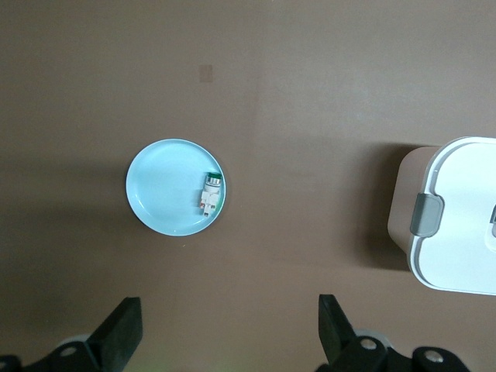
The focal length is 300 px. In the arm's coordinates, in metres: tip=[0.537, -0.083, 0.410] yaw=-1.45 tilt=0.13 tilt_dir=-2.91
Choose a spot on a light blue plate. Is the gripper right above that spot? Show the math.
Light blue plate: pixel (167, 172)
Where the gripper would land: (242, 174)
Gap right in the image ≈ -0.140 m
Gap up in the image ≈ 0.008 m
Image right, in the arm's axes = (cos(yaw), sin(yaw)) = (cos(-1.45), sin(-1.45)) = (0.121, -0.993)
Image up, in the arm's axes = (-sin(yaw), cos(yaw)) = (0.993, 0.121)
Move = gap right * image right + gap up * image up = -0.140 * (0.121, -0.993) + 0.008 * (0.993, 0.121) = (-0.009, 0.140) m
New position = tip + move = (0.537, -0.083) + (-0.009, 0.140) = (0.528, 0.057) m
Distance to move = sqrt((-0.009)^2 + 0.140^2) = 0.140 m
Lined up (within 0.02 m)? 0.140 >= 0.02, so no
